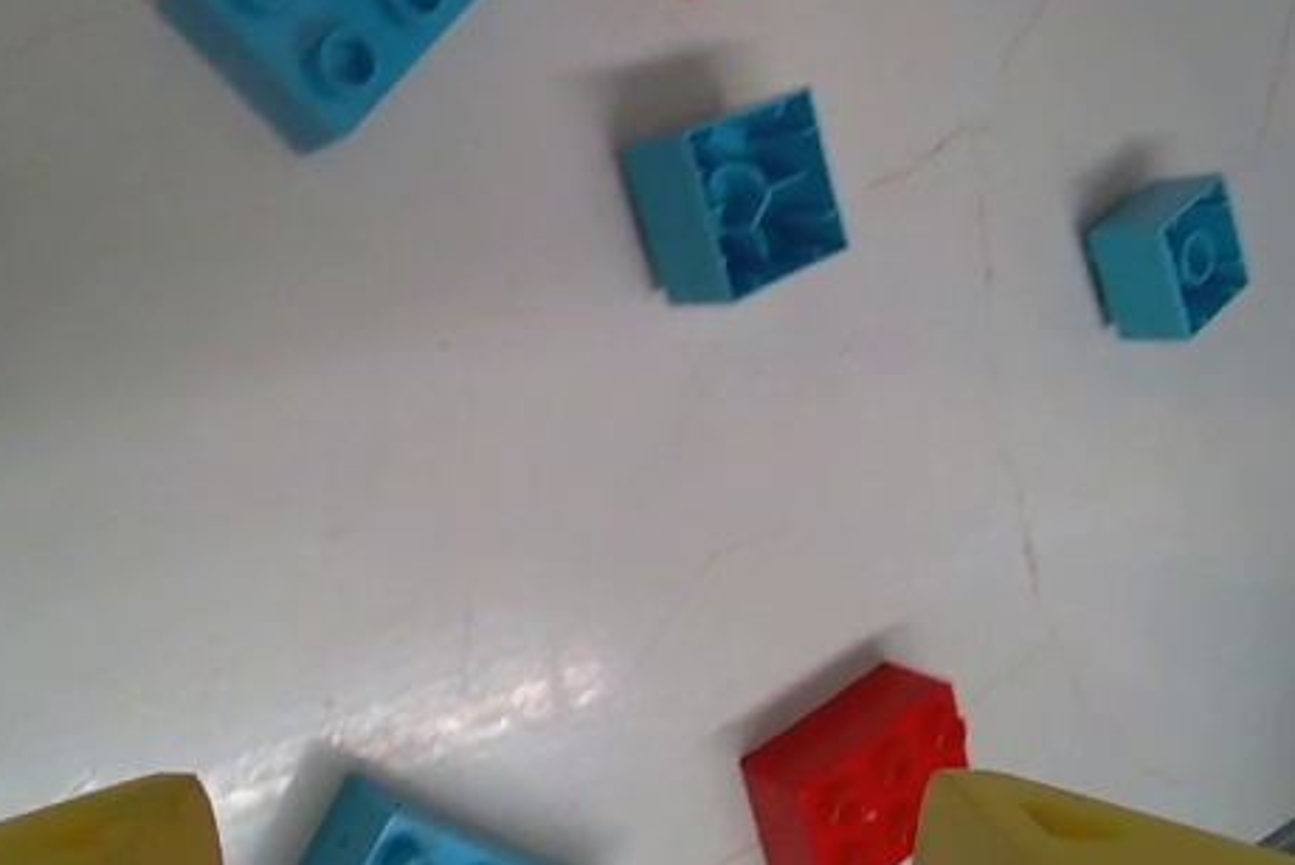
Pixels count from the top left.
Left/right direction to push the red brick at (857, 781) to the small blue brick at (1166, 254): right.
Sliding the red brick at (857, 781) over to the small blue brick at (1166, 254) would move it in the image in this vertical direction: up.
